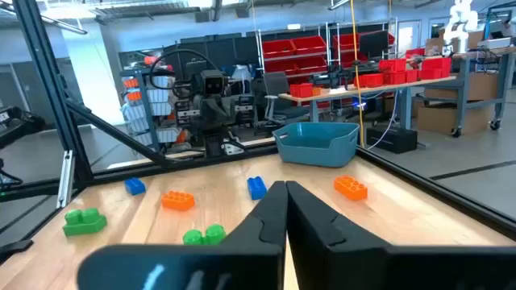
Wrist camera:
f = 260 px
1. With the camera held level facing north, which way from centre lies the orange block at 348,186, west or east?
East
2. Which way would a fan aimed from the orange block at 348,186 at the blue block at 256,188 push the air, left or right as seen by the camera?
Left
